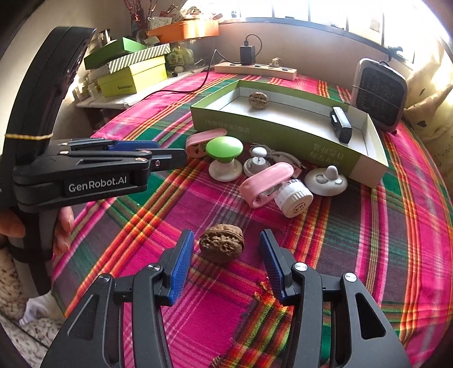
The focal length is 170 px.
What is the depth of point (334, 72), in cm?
41.8
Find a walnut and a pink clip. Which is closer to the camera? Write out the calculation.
Walnut: at (222, 242), depth ≈ 10.3 cm
Pink clip: at (254, 188), depth ≈ 13.2 cm
Depths: 10.3 < 13.2
Closer: walnut
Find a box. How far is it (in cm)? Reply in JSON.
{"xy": [137, 77], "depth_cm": 39.6}
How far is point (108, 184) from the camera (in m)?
0.075
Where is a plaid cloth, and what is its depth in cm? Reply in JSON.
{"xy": [136, 226], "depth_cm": 13.9}
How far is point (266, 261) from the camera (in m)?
0.099
